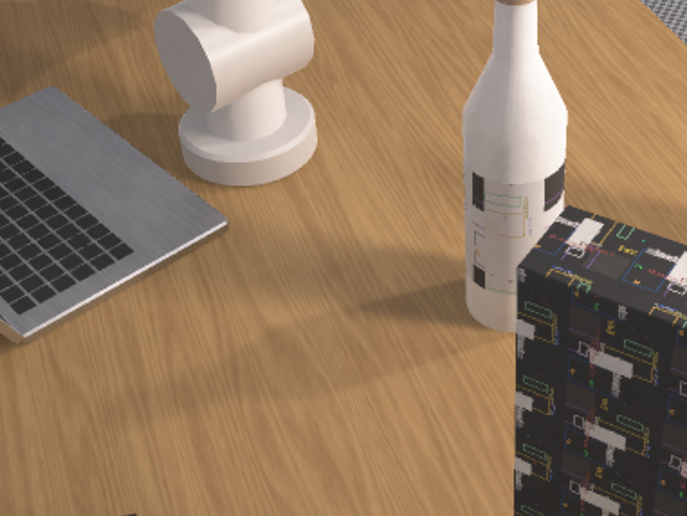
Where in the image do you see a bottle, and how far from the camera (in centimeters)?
(511, 152), 89.5 centimeters

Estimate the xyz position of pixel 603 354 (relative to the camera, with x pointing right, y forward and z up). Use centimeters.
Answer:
(13.1, 63.7, -4.9)

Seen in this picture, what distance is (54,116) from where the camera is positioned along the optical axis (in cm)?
127.2

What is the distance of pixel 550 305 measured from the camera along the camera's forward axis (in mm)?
638

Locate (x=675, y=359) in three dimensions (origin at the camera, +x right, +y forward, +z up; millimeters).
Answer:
(160, 610, -49)

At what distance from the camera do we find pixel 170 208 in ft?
3.761

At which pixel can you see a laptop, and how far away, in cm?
(26, 213), 115.5 cm

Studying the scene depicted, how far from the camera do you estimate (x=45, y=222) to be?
45.01 inches

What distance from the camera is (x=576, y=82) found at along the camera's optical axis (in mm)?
1271

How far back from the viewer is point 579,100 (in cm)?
124.7

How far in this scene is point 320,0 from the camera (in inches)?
56.34

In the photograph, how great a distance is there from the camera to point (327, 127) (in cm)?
124.4
